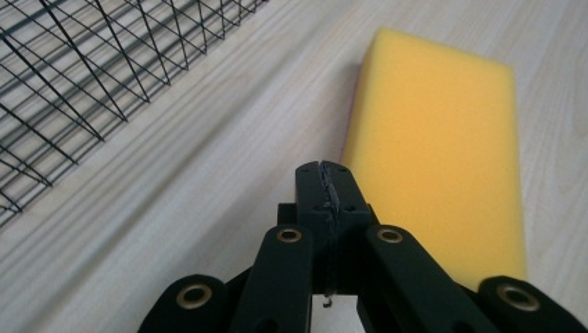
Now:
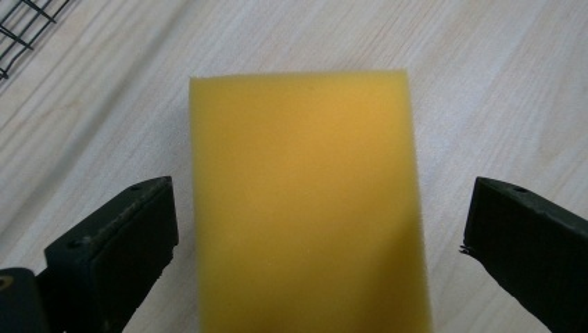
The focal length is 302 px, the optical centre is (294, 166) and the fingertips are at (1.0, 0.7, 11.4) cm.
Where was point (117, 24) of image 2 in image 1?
[274, 31]
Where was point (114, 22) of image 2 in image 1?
[272, 30]
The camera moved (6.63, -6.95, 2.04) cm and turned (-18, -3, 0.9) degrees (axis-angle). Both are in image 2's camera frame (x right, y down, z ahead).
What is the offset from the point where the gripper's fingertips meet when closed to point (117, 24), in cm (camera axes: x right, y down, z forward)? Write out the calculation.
Match in image 1: (274, 31)
Lens distortion: small
Corrected for the turn = (274, 31) rotated by (18, 3, -0.9) degrees = (284, -106)
Shift in x = 284 - 117 = 167 px
Pixels from centre = 284 - 294 = -10 px
Depth = (focal length × move right - pixels from centre × move ahead) / shift = (302 × 6.63 - (-10) × 2.04) / 167 = (2002.26 - (-20.4)) / 167 = 2022.66 / 167 = 12.1 cm
Right of the camera ≈ -7.2 cm
Down from the camera ≈ -5.8 cm
From the fingertips = (right, down, depth) - fingertips = (-7.2, -5.8, 12.1) - (1.0, 0.7, 11.4) = (-8.2, -6.5, 0.7) cm
If I closed now, would that point be between the fingertips? no
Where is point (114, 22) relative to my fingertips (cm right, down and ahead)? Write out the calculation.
Match in image 1: (272, 30)
Lens distortion: small
Corrected for the turn = (272, 30) rotated by (18, 3, -0.9) degrees = (281, -107)
Shift in x = 281 - 114 = 167 px
Pixels from centre = 281 - 294 = -13 px
Depth = (focal length × move right - pixels from centre × move ahead) / shift = (302 × 6.63 - (-13) × 2.04) / 167 = (2002.26 - (-26.52)) / 167 = 2028.78 / 167 = 12.1 cm
Right of the camera = (x - centre x) × depth / focal length = (114 - 294) × 12.1 / 302 = -7.2 cm
Down from the camera = (y - centre y) × depth / focal length = (22 - 166) × 12.1 / 302 = -5.8 cm
From the fingertips = (right, down, depth) - fingertips = (-7.2, -5.8, 12.1) - (1.0, 0.7, 11.4) = (-8.2, -6.5, 0.7) cm
If I closed now, would that point be between the fingertips? no
